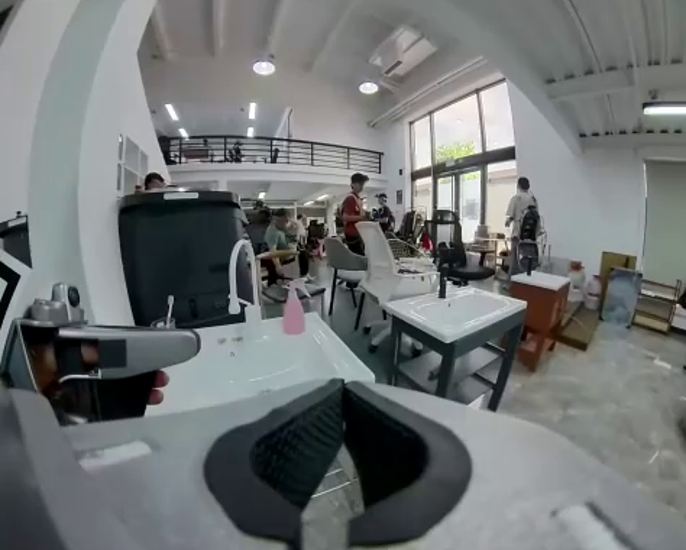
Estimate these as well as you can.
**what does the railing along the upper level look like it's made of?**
it looks like it's made of black metal.

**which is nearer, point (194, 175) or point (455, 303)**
point (455, 303)

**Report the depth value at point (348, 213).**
2.8 m

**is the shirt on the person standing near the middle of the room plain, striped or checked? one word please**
plain

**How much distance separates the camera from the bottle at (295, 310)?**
0.8 m

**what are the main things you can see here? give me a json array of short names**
["sinks", "faucets", "spray bottle", "toothbrush in a cup", "chairs", "people", "large windows", "balcony railing", "ceiling lights", "large black container"]

